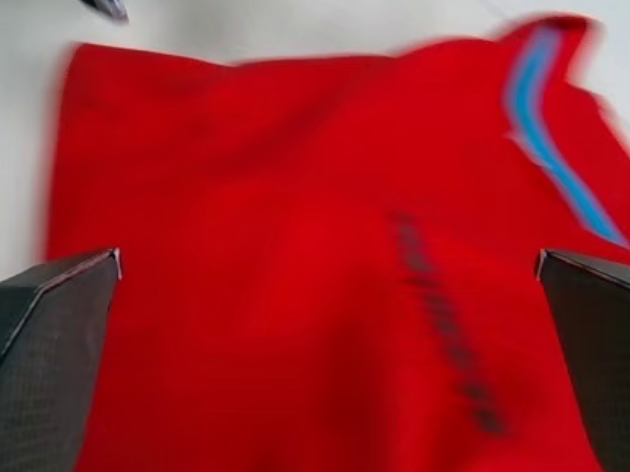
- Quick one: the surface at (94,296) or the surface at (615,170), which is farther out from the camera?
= surface at (615,170)
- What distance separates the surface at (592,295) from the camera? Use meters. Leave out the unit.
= 0.086
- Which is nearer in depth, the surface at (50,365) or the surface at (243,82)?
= surface at (50,365)
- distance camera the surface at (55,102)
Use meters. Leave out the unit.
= 0.214
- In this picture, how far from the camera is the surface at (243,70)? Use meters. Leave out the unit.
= 0.237
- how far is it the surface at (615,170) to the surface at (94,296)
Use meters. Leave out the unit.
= 0.221
